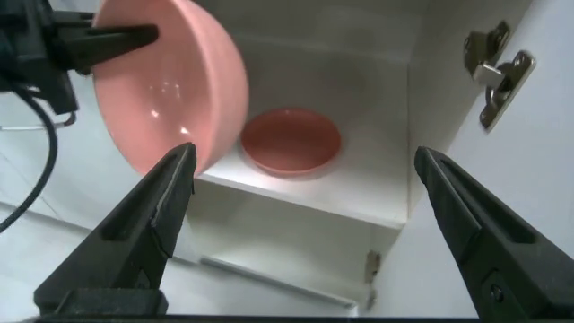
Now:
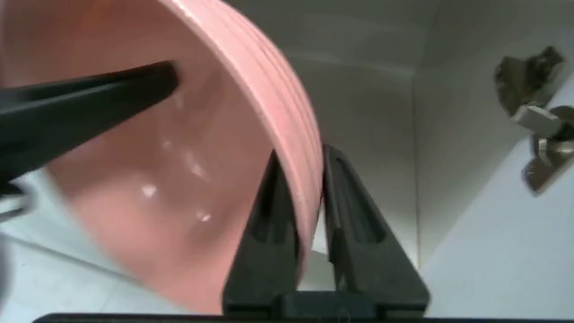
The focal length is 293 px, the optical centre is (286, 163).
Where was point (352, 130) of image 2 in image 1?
[347, 107]
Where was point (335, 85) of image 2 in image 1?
[332, 68]
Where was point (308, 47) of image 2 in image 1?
[307, 32]
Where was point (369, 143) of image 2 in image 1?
[363, 117]
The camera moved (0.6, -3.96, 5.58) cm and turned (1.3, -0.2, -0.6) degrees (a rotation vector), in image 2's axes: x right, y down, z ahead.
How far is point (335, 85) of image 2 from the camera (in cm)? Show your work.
In image 1: (332, 68)
Lens distortion: small
Without the rotation = (332, 68) rotated by (-1.3, 0.2, 0.6) degrees = (334, 76)
Disparity in y = 76 - 85 = -9 px, too small to triangulate
Depth ~ 64.7 cm
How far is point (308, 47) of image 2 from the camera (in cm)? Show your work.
In image 1: (307, 32)
Lens distortion: small
Without the rotation = (307, 32) rotated by (-1.3, 0.2, 0.6) degrees = (309, 40)
Disparity in y = 40 - 47 = -7 px, too small to triangulate
Depth ~ 69.9 cm
